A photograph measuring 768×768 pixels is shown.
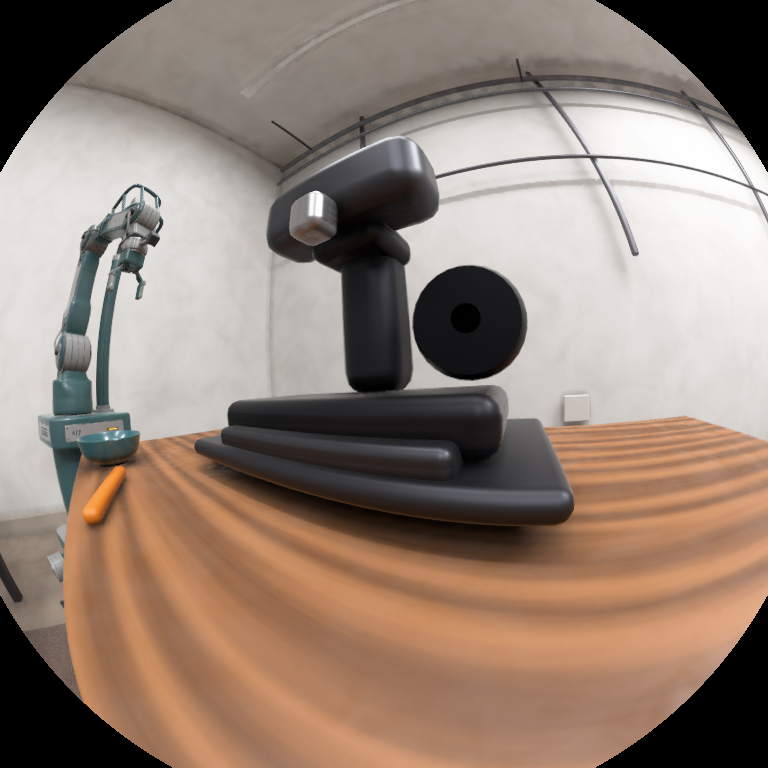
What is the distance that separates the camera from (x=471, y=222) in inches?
64.91

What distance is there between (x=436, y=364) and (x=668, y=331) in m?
2.004

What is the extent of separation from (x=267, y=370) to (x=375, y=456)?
9.233 ft

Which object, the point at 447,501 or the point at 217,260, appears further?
the point at 217,260

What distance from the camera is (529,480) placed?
13.9cm

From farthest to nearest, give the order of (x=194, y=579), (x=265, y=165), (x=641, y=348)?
(x=265, y=165), (x=641, y=348), (x=194, y=579)

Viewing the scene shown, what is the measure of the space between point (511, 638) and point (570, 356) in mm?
1775

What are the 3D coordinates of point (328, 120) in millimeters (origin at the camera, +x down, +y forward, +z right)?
(-3098, 1947, -653)

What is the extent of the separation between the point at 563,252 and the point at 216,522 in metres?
2.072

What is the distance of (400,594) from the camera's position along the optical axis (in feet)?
0.356

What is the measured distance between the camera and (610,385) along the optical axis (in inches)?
49.62

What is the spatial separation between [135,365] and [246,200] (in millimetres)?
2216

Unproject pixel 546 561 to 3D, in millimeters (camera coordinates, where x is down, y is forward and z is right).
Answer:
(105, 111, 97)

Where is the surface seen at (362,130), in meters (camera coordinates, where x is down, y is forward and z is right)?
(-2.767, 1.931, -0.235)

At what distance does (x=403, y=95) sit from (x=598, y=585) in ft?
11.848

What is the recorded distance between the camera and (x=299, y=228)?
24.9 centimetres

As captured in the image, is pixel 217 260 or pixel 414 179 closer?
pixel 414 179

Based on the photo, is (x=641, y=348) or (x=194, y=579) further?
(x=641, y=348)

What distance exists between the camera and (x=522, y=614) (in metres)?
0.077

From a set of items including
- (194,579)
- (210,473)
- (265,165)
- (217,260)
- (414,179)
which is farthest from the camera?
(265,165)

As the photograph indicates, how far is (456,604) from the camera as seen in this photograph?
9.5 centimetres

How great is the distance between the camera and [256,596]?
0.326 feet

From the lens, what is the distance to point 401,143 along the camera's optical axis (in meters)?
0.224
